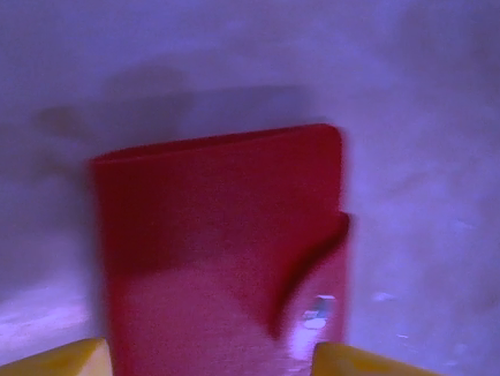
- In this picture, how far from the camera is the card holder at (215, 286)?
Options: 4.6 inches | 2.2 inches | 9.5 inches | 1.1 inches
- 4.6 inches
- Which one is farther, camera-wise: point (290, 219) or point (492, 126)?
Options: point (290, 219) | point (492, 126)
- point (492, 126)
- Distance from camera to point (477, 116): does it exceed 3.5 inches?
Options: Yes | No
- Yes
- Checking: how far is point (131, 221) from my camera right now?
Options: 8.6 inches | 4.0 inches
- 4.0 inches
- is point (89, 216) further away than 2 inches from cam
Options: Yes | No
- Yes
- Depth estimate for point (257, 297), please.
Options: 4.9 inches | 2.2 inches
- 4.9 inches
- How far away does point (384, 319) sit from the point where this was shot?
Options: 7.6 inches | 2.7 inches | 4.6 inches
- 7.6 inches
